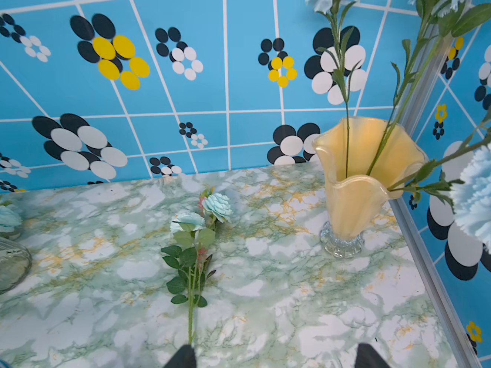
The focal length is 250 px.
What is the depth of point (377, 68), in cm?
49.2
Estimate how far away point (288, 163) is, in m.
0.66
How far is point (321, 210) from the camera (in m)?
0.57
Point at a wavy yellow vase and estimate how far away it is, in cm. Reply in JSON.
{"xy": [357, 195], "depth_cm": 33.8}
